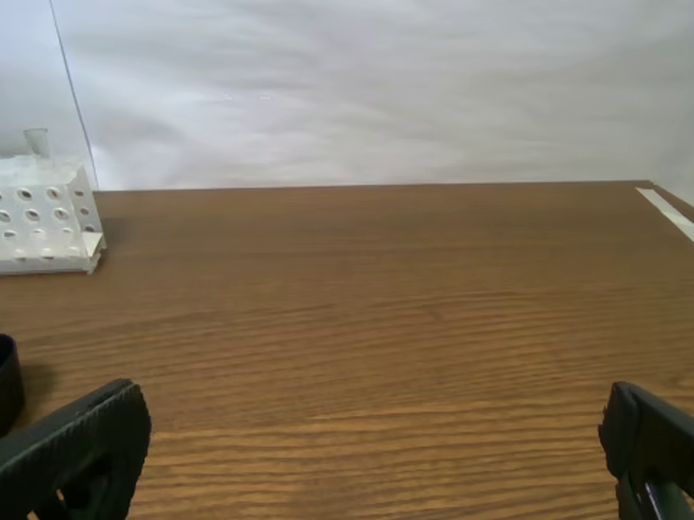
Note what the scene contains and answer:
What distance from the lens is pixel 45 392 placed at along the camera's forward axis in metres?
0.327

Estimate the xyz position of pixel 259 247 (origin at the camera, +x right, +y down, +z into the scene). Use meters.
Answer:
(-0.090, -0.013, 0.500)

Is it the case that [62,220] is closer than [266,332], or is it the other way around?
[266,332]

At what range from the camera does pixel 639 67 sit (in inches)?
23.85

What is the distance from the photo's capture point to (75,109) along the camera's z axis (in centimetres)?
54.9

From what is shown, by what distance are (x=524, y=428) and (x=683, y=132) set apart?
0.601m

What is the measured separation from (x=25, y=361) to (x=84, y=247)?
4.55 inches

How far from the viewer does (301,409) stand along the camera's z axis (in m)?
0.318

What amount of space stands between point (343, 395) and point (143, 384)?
139 millimetres

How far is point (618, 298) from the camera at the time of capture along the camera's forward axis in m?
0.439

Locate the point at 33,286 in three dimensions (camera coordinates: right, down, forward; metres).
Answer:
(-0.275, 0.024, 0.430)

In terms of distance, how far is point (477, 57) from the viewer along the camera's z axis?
0.573 meters

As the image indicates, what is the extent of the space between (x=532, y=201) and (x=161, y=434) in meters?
0.520

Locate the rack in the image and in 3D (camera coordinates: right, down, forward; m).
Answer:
(0, 217), at (-0.284, -0.035, 0.404)

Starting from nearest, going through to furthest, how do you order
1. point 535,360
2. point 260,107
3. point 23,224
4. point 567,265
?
1. point 535,360
2. point 23,224
3. point 567,265
4. point 260,107

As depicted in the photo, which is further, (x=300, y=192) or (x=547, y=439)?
(x=300, y=192)

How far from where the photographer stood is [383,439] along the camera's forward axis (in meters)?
0.299

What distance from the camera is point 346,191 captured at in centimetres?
62.5
